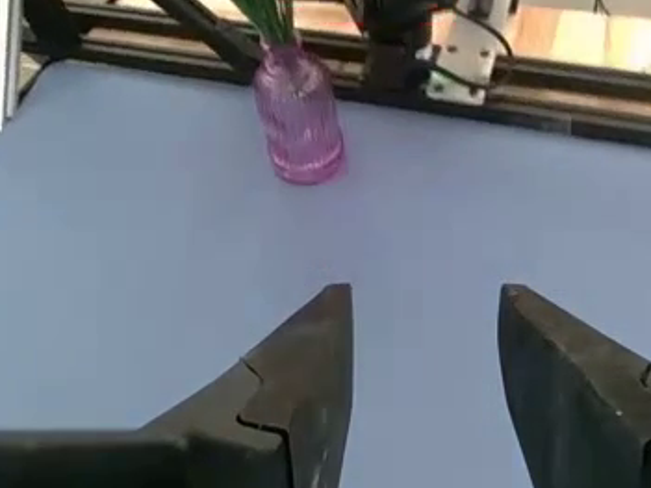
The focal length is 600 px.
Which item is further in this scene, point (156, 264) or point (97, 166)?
point (97, 166)

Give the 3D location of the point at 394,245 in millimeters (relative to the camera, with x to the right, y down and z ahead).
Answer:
(54, 1, 462)

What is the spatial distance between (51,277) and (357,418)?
269mm

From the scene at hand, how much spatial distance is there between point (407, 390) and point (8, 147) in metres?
0.438

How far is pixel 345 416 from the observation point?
3.78 inches

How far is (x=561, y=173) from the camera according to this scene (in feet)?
1.563

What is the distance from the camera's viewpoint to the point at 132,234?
503 mm

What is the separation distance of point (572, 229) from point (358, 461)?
233mm

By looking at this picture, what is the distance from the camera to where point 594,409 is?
67 millimetres

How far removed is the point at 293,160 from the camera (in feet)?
1.566

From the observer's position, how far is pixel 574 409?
0.236ft

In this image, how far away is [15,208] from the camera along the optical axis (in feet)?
1.755

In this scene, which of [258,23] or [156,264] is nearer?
[258,23]

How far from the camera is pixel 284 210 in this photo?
49.6cm

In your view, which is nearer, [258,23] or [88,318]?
[258,23]

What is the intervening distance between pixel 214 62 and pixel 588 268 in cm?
39.8

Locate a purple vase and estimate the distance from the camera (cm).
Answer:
(299, 119), 44.4 cm

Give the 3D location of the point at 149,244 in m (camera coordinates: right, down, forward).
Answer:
(-0.140, -0.001, 0.495)
